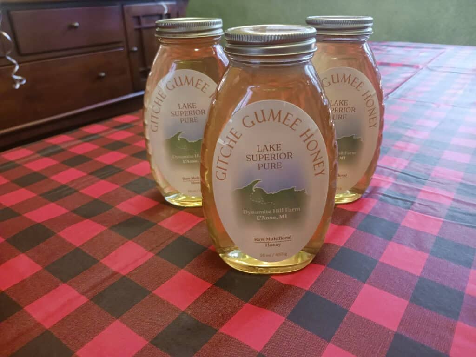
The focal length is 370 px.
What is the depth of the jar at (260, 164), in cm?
22.6
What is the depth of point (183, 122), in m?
0.272
